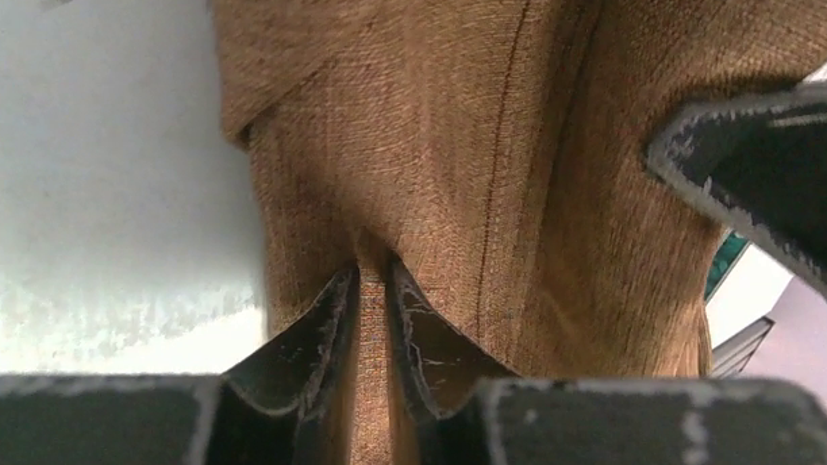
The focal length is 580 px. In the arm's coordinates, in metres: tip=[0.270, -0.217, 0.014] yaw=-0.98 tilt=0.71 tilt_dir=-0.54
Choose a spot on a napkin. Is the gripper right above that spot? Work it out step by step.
Napkin: pixel (447, 80)
Where the gripper would land: (352, 259)
Offset right in the image ≈ 0.018 m
Offset up in the image ≈ 0.049 m
Image right, in the arm's axes = (cos(yaw), sin(yaw)) = (cos(-0.98), sin(-0.98)) = (0.557, -0.830)
Image up, in the arm's axes = (-sin(yaw), cos(yaw)) = (0.830, 0.557)
Move = offset right · image right + offset up · image up = 0.018 · (0.557, -0.830) + 0.049 · (0.830, 0.557) = (0.051, 0.012) m
Target = tip + move = (0.270, -0.217) + (0.051, 0.012) = (0.321, -0.205) m
Length of the move = √(0.051² + 0.012²) = 0.052 m
Lined up (within 0.02 m)? 0.052 ≥ 0.02, so no
